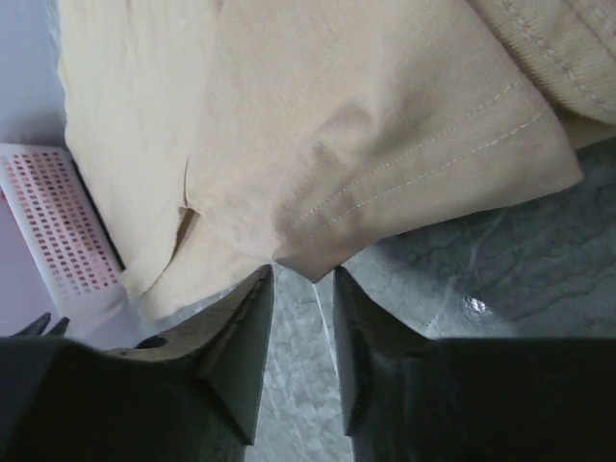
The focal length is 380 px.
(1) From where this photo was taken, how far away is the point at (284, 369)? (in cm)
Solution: 26.6 centimeters
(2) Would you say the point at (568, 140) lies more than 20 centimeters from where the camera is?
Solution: No
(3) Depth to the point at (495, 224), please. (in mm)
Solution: 111 millimeters
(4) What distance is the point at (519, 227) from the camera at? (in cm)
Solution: 10.6 centimeters
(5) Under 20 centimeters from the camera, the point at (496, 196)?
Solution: Yes
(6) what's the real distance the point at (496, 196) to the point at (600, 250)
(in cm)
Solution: 3.2 centimeters
